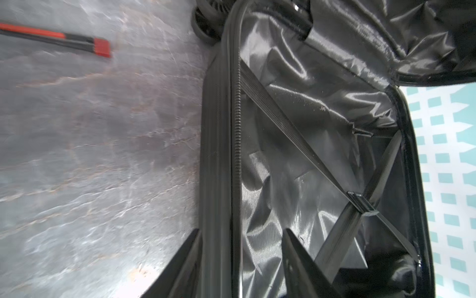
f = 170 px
Estimate the straight-line distance from the gripper tips to the zippers near [238, 116]. [meters] -> About 0.069 metres.
